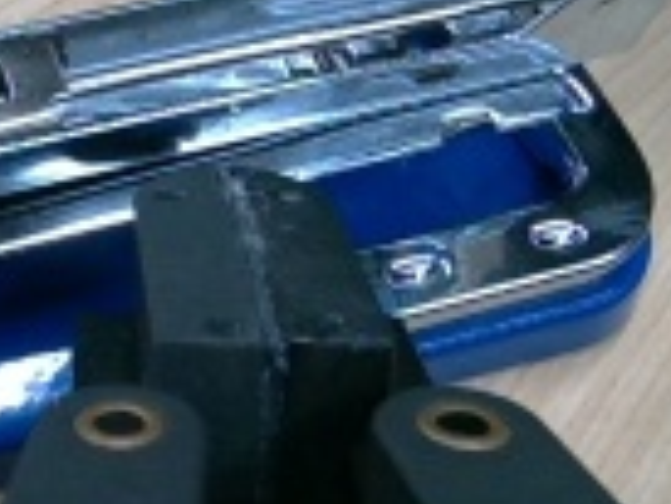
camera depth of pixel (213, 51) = 108 mm
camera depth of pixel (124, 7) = 106 mm
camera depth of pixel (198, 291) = 75 mm
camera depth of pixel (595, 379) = 135 mm
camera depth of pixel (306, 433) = 74 mm
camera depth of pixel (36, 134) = 97 mm
